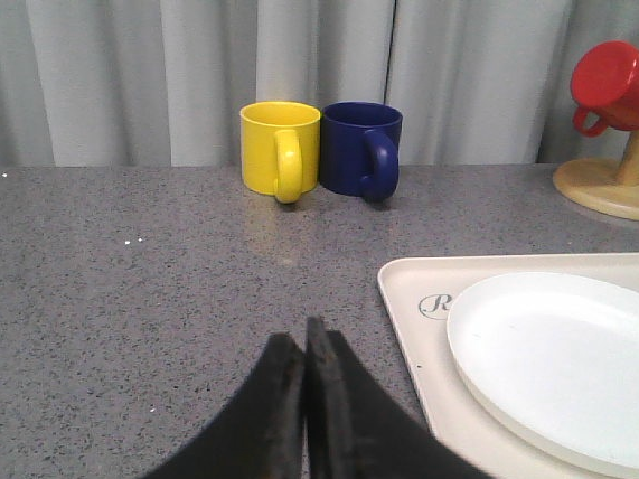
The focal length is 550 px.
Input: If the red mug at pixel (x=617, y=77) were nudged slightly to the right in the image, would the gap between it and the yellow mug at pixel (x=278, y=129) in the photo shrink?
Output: no
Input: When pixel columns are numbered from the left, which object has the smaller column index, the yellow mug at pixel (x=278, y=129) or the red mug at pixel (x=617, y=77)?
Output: the yellow mug
